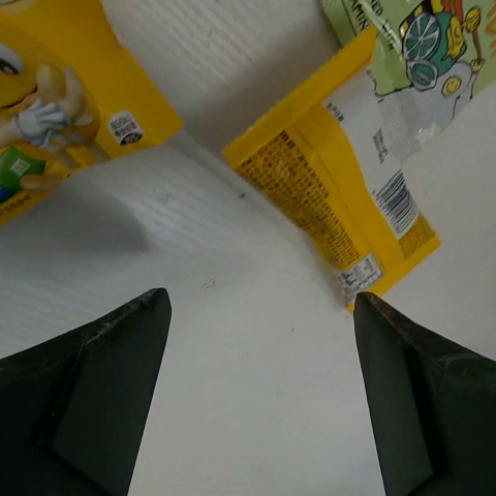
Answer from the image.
Which is in closer range of the fingertips, the small green-white square snack pouch near (441, 51) or the yellow bar wrapper near (317, 154)? Format: JSON
=> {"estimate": "yellow bar wrapper"}
